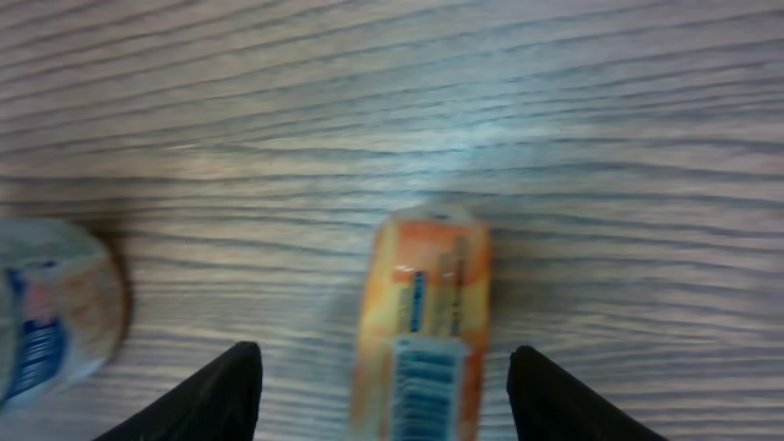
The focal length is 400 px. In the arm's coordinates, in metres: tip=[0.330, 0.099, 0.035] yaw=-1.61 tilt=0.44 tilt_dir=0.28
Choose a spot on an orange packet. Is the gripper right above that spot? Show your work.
Orange packet: at (423, 319)
Where the gripper would land: (387, 364)
Offset right in the image ~ 0.009 m
Offset up in the image ~ 0.014 m
Image right, in the arm's axes = (cos(yaw), sin(yaw)) = (cos(-1.61), sin(-1.61)) = (-0.039, -0.999)
Image up, in the arm's axes = (-sin(yaw), cos(yaw)) = (0.999, -0.039)
Move = offset right * image right + offset up * image up = 0.009 * (-0.039, -0.999) + 0.014 * (0.999, -0.039) = (0.014, -0.010) m
New position = tip + move = (0.330, 0.099) + (0.014, -0.010) = (0.344, 0.089) m
Distance to move = sqrt(0.014**2 + (-0.010)**2) = 0.017 m
Lined up (within 0.02 m)? 0.017 < 0.02, so yes
